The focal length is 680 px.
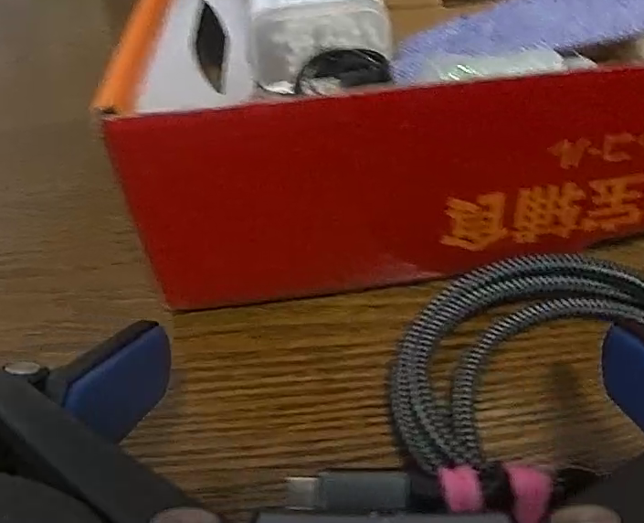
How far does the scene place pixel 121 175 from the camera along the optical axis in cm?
17.2

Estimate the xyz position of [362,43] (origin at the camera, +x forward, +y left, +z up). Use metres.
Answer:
(0.292, -0.017, 0.096)

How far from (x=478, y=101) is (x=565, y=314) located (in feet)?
0.228

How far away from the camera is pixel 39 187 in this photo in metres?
0.277

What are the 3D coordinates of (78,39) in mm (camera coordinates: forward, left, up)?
(399, 158, 135)

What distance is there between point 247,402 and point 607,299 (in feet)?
0.350

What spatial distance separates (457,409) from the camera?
163 mm

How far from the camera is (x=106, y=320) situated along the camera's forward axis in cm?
21.6

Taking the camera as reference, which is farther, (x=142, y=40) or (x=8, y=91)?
(x=8, y=91)

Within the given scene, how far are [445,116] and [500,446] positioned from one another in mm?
85

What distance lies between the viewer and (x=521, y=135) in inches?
6.61

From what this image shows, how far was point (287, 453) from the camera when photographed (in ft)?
0.570

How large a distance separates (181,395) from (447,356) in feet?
0.249

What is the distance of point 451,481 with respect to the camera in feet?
0.439

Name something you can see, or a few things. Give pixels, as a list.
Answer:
- coiled braided cable (538, 351)

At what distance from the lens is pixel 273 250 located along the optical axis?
192 millimetres

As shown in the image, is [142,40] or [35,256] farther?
[35,256]

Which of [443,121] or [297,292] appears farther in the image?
[297,292]
